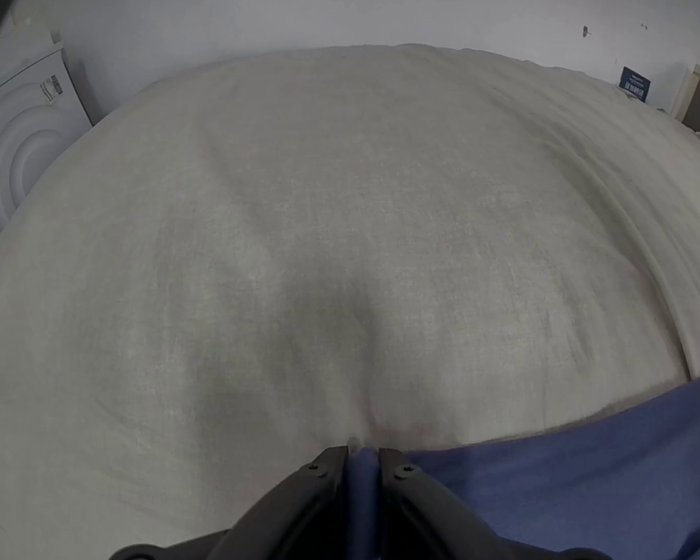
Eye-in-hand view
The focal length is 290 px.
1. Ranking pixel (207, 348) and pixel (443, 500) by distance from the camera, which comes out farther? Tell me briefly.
Pixel (207, 348), it's more distant.
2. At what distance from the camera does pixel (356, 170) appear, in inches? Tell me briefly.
The camera is 7.5 inches from pixel (356, 170).
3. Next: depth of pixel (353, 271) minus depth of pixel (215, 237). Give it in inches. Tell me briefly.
About -0.9 inches.
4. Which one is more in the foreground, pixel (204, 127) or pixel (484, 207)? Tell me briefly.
Pretty sure it's pixel (484, 207).
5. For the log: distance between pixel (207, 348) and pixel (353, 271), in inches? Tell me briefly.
Around 3.1 inches.
